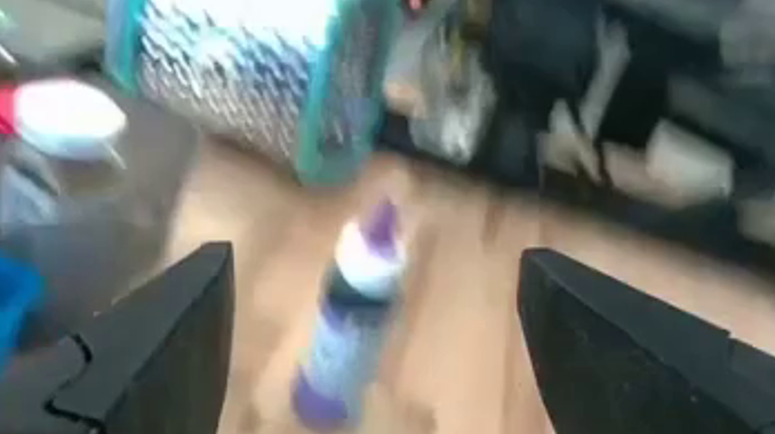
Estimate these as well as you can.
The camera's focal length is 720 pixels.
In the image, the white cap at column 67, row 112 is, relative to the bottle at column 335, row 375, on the left.
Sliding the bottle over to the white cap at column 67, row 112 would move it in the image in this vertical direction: up.
